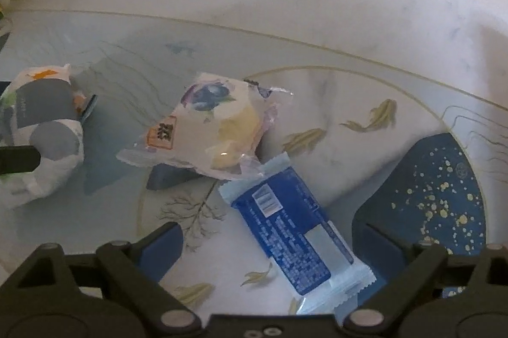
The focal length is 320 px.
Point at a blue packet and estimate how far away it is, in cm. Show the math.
Position in the image: (284, 215)
Opposite edges: (266, 254), (327, 216)
Size in pixels = √((327 − 266)² + (254 − 216)²) = 72 px
Actual size ≈ 3.9 cm
Distance from the camera = focal length × actual size / size in pixels = 320 × 3.9 / 72 = 17.3 cm
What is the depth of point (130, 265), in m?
0.074
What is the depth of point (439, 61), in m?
0.259
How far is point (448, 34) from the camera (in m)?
0.281
